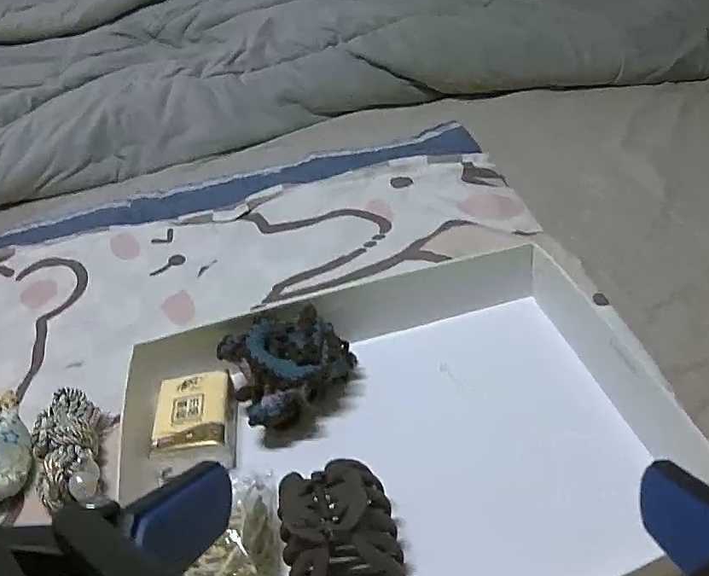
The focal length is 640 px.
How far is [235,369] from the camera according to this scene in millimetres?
458

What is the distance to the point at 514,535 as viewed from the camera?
1.073ft

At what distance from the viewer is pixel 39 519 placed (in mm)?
378

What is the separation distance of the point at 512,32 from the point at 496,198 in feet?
1.274

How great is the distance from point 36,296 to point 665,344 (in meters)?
0.577

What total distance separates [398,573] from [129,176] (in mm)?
669

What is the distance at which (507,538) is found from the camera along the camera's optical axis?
327 mm

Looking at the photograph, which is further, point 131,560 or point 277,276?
point 277,276

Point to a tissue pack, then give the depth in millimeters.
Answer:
(191,411), 408 millimeters

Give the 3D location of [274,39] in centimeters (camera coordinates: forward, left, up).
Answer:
(83.2, 11.8, 34.2)

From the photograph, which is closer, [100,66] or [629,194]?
[629,194]

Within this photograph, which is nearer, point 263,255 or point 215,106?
point 263,255

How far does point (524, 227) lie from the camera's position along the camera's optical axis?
55.8 centimetres

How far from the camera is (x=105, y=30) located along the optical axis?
961mm

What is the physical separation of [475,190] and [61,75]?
26.13 inches

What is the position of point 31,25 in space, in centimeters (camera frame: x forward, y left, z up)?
(94.4, 57.8, 45.6)

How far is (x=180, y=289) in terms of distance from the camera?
0.565 m

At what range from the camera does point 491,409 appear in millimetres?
408
